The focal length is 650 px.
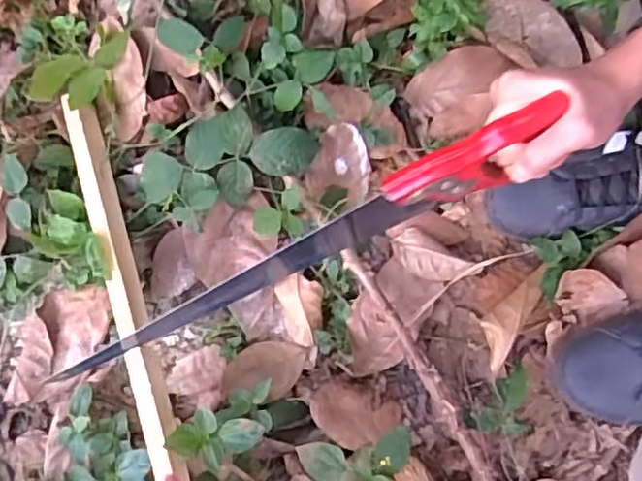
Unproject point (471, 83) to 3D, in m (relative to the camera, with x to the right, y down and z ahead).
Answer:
(0.140, -0.146, 0.607)

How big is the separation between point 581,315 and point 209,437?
1.165 ft

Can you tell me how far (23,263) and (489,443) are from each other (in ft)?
1.494

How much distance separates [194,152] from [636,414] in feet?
1.491

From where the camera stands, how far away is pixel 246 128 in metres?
0.598

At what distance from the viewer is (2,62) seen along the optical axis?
0.657 metres

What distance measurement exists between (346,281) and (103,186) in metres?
0.244

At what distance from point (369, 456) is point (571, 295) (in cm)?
23.3

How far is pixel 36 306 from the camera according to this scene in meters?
0.638

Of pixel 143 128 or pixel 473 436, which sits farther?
pixel 143 128

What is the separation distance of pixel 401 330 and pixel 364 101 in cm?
22.5

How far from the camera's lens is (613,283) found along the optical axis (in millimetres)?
557

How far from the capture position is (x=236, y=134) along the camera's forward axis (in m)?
0.596

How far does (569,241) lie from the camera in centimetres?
58.0

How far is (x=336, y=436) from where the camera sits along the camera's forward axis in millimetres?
576

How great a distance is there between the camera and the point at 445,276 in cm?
60.5

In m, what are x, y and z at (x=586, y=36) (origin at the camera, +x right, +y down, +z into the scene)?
(0.239, -0.184, 0.586)

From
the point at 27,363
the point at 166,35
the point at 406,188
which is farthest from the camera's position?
the point at 27,363

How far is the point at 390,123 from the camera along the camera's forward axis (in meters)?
0.633

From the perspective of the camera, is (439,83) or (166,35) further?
(439,83)

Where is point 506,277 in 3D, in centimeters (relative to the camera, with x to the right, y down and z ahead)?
(17.3, 3.5, 60.9)

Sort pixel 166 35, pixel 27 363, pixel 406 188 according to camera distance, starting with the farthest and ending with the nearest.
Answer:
1. pixel 27 363
2. pixel 166 35
3. pixel 406 188

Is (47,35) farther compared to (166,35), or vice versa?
(47,35)
